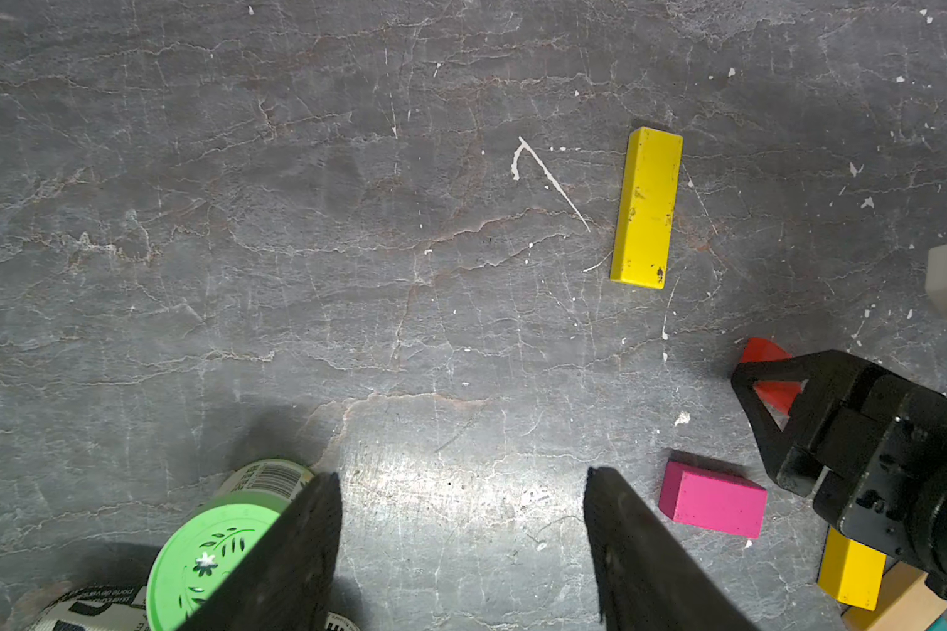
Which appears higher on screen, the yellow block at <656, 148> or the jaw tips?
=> the yellow block at <656, 148>
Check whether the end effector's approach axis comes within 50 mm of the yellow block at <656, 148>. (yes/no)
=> no
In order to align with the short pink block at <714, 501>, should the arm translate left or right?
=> right
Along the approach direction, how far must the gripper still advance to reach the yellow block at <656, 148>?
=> approx. 19.3 cm
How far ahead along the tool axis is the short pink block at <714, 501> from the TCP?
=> approx. 10.2 cm
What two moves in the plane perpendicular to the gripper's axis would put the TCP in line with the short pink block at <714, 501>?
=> right 15.0 cm and down 14.5 cm
